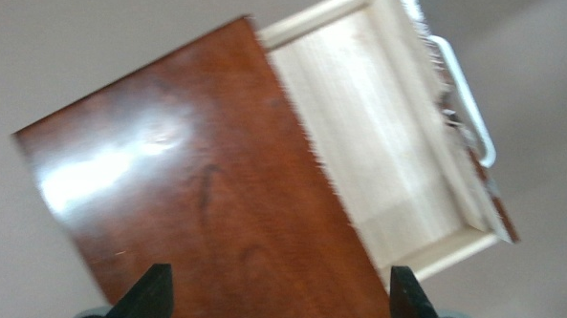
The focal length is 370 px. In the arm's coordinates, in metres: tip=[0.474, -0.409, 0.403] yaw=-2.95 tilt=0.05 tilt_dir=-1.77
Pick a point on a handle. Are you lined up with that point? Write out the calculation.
Handle: at (469, 107)
Where the gripper would land: (290, 199)
Gap right in the image ≈ 0.209 m
Gap up in the image ≈ 0.091 m
Image right, in the arm's axes = (cos(yaw), sin(yaw)) = (cos(-2.95), sin(-2.95)) = (-0.982, -0.190)
Image up, in the arm's axes = (-sin(yaw), cos(yaw)) = (0.190, -0.982)
Move = gap right * image right + gap up * image up = 0.209 * (-0.982, -0.190) + 0.091 * (0.190, -0.982) = (-0.188, -0.129) m
Goal = tip + move = (0.474, -0.409) + (-0.188, -0.129) = (0.286, -0.538) m
Length of the move = sqrt((-0.188)^2 + (-0.129)^2) = 0.228 m
Lined up (within 0.02 m)? 0.228 >= 0.02, so no
